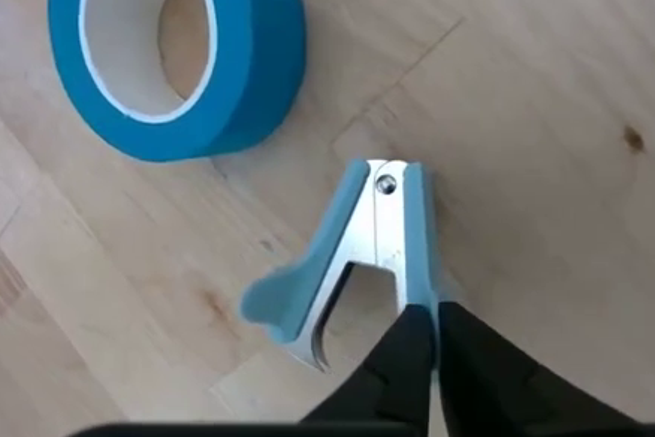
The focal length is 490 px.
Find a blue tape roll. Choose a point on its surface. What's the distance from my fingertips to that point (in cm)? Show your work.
Where the fingertips would meet: pixel (430, 321), depth ≈ 10.9 cm
Blue tape roll: pixel (160, 126), depth ≈ 11.8 cm
Ahead = object depth − fingertip depth = 11.8 − 10.9 = 0.9 cm
Right of the fingertips ≈ -6.5 cm
Down from the fingertips ≈ -4.6 cm
Straight-line distance = √(ahead² + right² + down²) = √(0.9² + (-6.5)² + (-4.6)²) = 8.0 cm
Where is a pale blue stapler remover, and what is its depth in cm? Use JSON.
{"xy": [376, 231], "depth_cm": 11.7}
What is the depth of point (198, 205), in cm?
15.2
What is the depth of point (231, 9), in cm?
10.5
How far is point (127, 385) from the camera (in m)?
0.186
